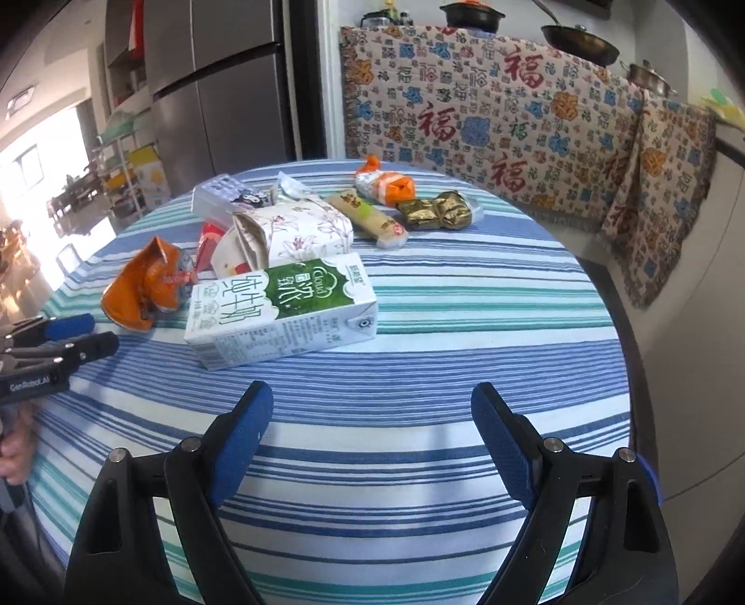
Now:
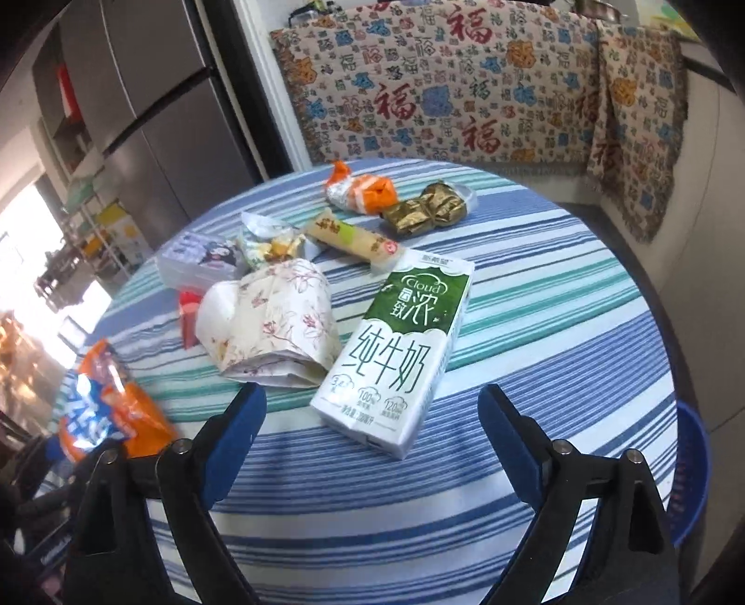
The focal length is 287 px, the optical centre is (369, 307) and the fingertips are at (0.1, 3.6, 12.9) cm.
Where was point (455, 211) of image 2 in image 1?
[461, 218]
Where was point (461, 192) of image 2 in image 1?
[470, 203]
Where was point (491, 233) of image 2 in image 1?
[488, 244]
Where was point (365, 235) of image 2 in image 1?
[380, 215]
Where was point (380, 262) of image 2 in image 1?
[386, 239]
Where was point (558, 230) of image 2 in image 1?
[549, 257]
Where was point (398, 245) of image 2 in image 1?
[405, 231]
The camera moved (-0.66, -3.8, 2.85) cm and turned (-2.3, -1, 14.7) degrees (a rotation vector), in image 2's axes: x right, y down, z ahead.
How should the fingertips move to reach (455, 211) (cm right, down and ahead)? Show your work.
Match in image 1: (461, 218)
Lens distortion: too large to triangulate
Depth by eye ≈ 24.3 cm
Right of the camera ≈ 7.9 cm
Down from the camera ≈ -8.8 cm
From the fingertips = (right, down, depth) − fingertips = (7.9, -8.8, 24.3) − (0.1, 3.6, 12.9) = (7.8, -12.4, 11.4) cm
Between the fingers? no
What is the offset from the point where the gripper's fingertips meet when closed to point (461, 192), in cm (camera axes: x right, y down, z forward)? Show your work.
Match in image 1: (470, 203)
Lens distortion: too large to triangulate
Depth by eye ≈ 24.6 cm
Right of the camera ≈ 8.7 cm
Down from the camera ≈ -10.9 cm
From the fingertips = (right, down, depth) − fingertips = (8.7, -10.9, 24.6) − (0.1, 3.6, 12.9) = (8.6, -14.5, 11.7) cm
Between the fingers? no
